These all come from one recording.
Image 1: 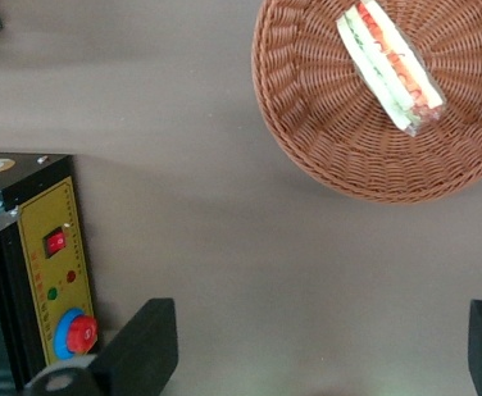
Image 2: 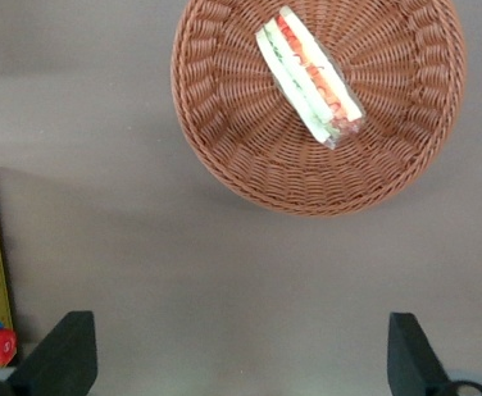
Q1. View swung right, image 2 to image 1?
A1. no

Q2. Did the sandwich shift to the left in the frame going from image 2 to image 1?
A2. no

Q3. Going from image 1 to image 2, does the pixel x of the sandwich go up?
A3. no

